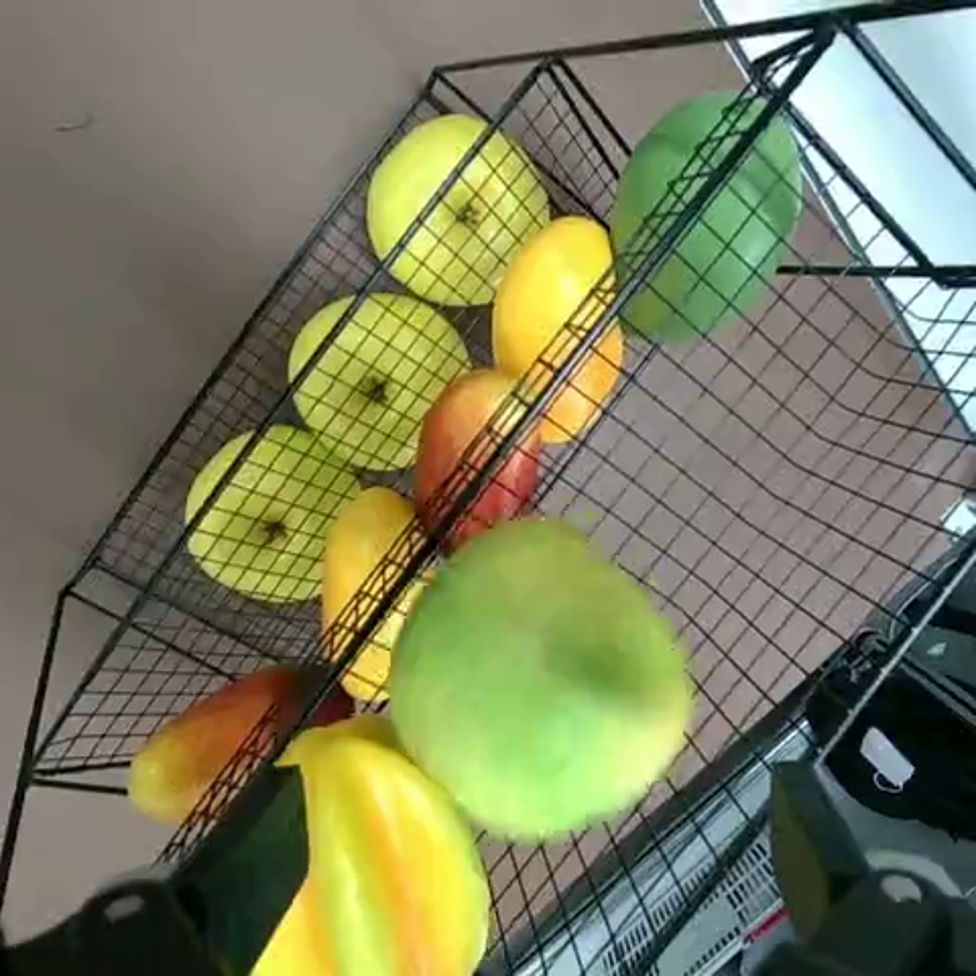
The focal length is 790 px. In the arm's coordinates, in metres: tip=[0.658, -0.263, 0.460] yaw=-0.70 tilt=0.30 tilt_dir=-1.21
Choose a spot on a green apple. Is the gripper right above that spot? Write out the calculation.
Green apple: at (456, 255)
Spot straight below the gripper: (497, 637)
Gap right in the picture ≈ 0.023 m (measured parallel to the ground, though from here the point appears left of the landing spot)
Gap up in the picture ≈ 0.108 m
Picture right, in the arm's axes = (cos(yaw), sin(yaw)) = (cos(-0.70), sin(-0.70)) = (0.765, -0.644)
Picture up, in the arm's axes = (-sin(yaw), cos(yaw)) = (0.644, 0.765)
Move = gap right * picture right + gap up * picture up = 0.023 * (0.765, -0.644) + 0.108 * (0.644, 0.765) = (0.087, 0.068) m
Target = tip + move = (0.658, -0.263) + (0.087, 0.068) = (0.745, -0.195) m
Distance to move = sqrt(0.087^2 + 0.068^2) = 0.110 m
Lined up (within 0.02 m)? 0.110 >= 0.02, so no
